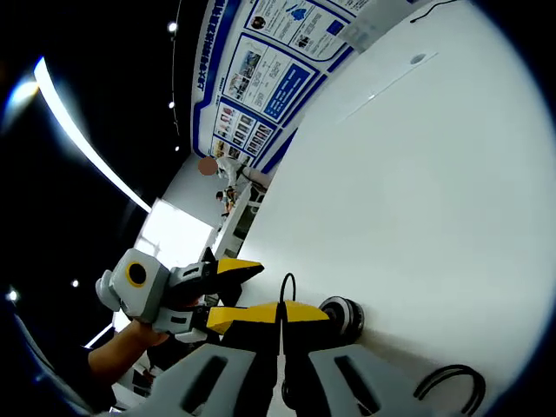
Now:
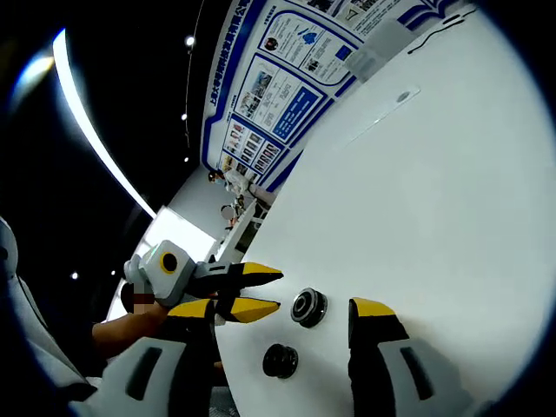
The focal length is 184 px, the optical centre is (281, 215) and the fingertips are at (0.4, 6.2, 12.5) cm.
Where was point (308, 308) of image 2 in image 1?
[344, 321]
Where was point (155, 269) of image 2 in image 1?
[123, 284]
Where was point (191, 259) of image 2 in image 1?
[163, 265]
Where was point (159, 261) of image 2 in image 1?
[125, 274]
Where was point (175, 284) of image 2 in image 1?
[147, 298]
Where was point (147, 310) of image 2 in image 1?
[130, 330]
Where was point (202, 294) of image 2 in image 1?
[179, 305]
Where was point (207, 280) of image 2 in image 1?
[182, 287]
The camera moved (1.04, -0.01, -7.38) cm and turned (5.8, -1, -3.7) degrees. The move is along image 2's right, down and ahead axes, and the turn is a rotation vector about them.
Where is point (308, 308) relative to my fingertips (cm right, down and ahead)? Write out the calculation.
Match in image 1: (344, 321)
Lens distortion: too large to triangulate
Depth ≈ 16.8 cm
Right of the camera ≈ 2.8 cm
Down from the camera ≈ 9.4 cm
Offset = (right, down, depth) - fingertips = (2.8, 9.4, 16.8) - (0.4, 6.2, 12.5) = (2.4, 3.2, 4.3) cm
Between the fingers? no
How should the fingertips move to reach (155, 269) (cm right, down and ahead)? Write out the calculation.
Match in image 1: (123, 284)
Lens distortion: too large to triangulate
Depth ≈ 17.0 cm
Right of the camera ≈ -14.7 cm
Down from the camera ≈ 6.3 cm
Offset = (right, down, depth) - fingertips = (-14.7, 6.3, 17.0) - (0.4, 6.2, 12.5) = (-15.1, 0.1, 4.5) cm
Between the fingers? no
